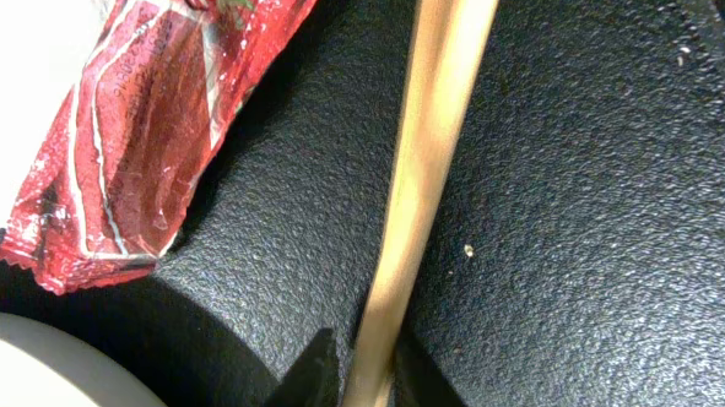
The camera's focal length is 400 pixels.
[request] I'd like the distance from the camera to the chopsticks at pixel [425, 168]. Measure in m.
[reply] 0.084 meters.
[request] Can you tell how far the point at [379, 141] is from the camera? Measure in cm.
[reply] 9.5 centimeters.
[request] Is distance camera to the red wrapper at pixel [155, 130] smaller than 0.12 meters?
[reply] Yes.
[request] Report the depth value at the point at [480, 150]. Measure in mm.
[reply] 89 millimeters.
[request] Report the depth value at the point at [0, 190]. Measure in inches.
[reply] 3.9 inches.
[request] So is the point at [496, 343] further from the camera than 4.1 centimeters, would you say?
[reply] Yes.
